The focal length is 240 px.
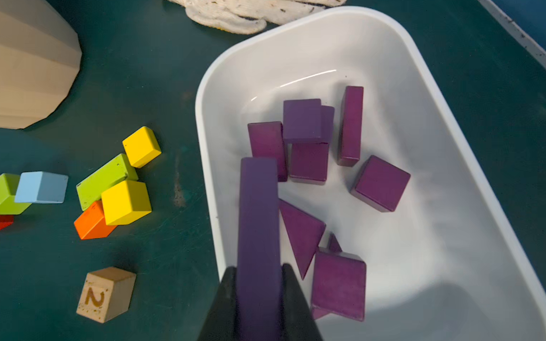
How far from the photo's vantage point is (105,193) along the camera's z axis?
0.722 ft

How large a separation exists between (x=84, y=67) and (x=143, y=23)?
3.90 inches

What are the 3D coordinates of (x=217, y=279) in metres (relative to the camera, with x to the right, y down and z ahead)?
(-0.051, 0.090, 0.222)

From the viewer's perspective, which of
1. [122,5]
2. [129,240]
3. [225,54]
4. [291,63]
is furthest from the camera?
[122,5]

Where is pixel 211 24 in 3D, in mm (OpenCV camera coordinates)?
(-72, -158, 259)

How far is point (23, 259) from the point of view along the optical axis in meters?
0.253

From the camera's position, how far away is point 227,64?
7.51 inches

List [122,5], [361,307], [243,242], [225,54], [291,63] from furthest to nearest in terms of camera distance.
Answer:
1. [122,5]
2. [291,63]
3. [225,54]
4. [361,307]
5. [243,242]

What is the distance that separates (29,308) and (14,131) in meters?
0.209

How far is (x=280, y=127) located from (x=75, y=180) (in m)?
0.249

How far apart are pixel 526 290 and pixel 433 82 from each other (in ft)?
0.368

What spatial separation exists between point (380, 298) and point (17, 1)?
42.2 cm

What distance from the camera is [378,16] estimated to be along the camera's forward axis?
170 mm

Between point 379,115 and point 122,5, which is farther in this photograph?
point 122,5

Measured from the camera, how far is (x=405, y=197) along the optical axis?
0.688 ft

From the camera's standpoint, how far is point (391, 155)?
0.709 ft

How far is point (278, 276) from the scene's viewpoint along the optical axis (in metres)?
0.086

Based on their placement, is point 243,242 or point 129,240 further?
point 129,240

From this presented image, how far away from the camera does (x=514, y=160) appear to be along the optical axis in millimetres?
207

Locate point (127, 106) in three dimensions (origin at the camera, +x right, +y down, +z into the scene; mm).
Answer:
(-176, -72, 270)

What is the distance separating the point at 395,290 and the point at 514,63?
208 millimetres

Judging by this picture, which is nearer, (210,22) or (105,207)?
(105,207)

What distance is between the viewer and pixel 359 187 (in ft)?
0.617
